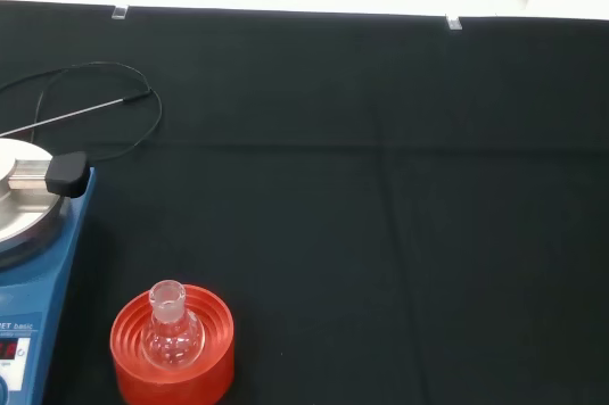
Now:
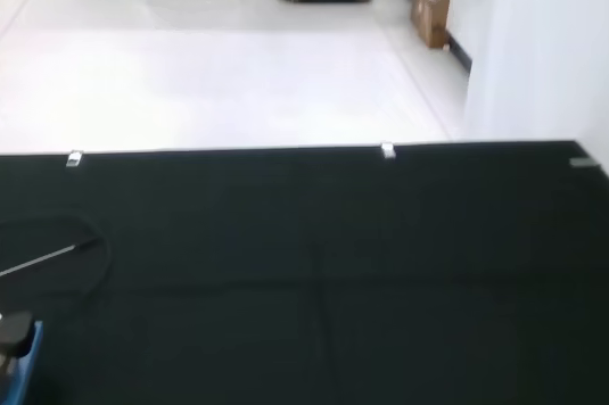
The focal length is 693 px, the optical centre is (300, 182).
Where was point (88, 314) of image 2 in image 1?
[138, 166]
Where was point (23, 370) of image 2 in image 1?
[76, 212]
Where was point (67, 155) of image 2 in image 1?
[112, 7]
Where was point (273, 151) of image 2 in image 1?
[330, 16]
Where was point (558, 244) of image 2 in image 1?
out of view
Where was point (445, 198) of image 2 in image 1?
[514, 74]
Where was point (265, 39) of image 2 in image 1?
out of view
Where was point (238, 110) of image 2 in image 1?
out of view
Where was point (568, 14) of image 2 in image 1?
out of view
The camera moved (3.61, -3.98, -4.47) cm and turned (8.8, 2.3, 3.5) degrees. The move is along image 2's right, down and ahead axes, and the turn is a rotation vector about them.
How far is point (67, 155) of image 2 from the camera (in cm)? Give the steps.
In image 1: (112, 7)
Lens distortion: small
Corrected for the turn = (112, 7) rotated by (-8.8, -2.3, -3.5) degrees = (80, 128)
Parallax in y = 128 - 155 = -27 px
Pixels from centre = 128 - 182 = -54 px
Depth = (focal length · move down - pixels from centre · move ahead) / parallax = (693 · (-3.98) - (-54) · (-4.47)) / (-27) = (-2758.14 - 241.38) / (-27) = -2999.52 / (-27) = 111.1 cm
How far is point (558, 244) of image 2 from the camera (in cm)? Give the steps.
In image 1: out of view, so can't triangulate
Depth by eye ≈ 95.2 cm
